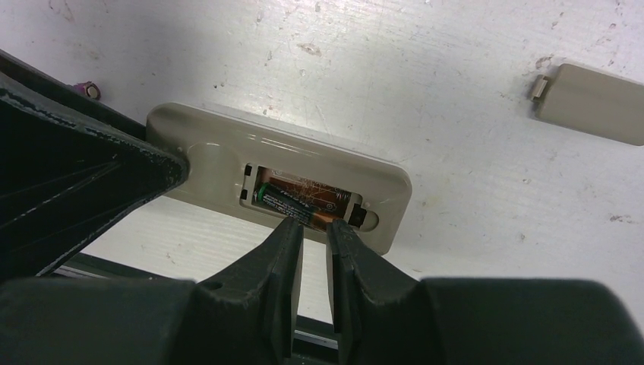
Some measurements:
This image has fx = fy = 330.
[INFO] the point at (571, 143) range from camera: 0.15 metres.
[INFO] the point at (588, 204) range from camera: 0.16 metres.
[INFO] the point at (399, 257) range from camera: 0.19 metres.
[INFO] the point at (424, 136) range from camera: 0.16 metres.
